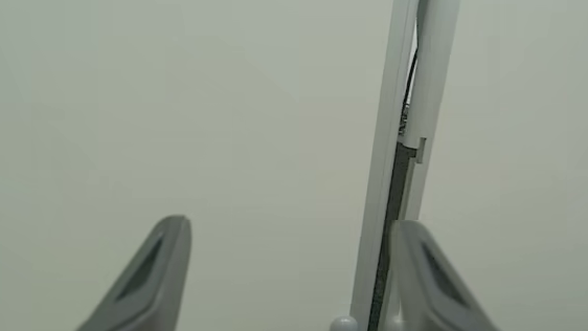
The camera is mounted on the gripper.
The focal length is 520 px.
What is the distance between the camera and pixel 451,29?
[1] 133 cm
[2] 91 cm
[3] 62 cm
[3] 62 cm
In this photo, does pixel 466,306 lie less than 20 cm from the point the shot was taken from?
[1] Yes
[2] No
[1] Yes
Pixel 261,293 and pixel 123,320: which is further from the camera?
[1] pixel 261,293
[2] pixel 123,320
[1] pixel 261,293
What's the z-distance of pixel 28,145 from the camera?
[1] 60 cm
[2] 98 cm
[1] 60 cm
